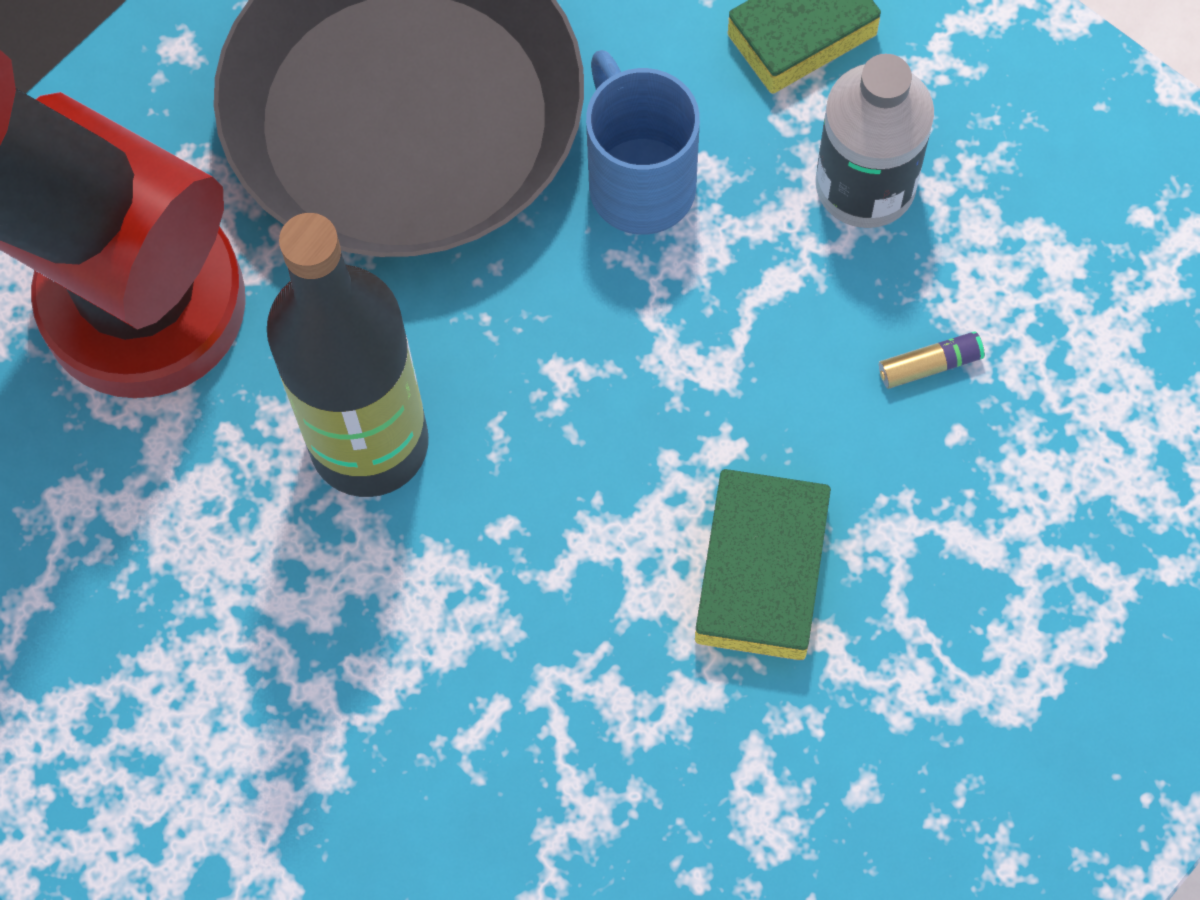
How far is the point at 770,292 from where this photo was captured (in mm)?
1573

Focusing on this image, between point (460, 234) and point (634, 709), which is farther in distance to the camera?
point (460, 234)

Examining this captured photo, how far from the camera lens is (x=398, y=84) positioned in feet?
5.330

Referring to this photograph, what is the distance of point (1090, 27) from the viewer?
5.367 ft

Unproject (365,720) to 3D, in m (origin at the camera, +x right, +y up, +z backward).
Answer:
(-0.142, -0.164, -1.481)

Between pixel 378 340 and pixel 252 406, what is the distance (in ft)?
0.752

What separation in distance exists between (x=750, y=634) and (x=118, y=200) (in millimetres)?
449

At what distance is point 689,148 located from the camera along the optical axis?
150.5cm

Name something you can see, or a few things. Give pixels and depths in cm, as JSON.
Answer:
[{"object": "mug", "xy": [641, 135], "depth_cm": 160.3}, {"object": "bottle", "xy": [873, 142], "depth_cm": 148.9}]

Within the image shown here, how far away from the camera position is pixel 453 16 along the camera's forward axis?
5.385 ft

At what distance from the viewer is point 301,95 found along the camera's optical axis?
5.324ft

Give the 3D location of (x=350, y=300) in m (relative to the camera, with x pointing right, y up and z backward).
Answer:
(-0.135, 0.081, -1.318)

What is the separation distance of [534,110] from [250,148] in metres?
0.188

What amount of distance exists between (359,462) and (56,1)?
657 millimetres

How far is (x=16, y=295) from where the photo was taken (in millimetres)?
1581

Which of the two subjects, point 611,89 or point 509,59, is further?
point 509,59

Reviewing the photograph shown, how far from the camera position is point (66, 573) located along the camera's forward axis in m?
1.516

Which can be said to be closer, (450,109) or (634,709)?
(634,709)
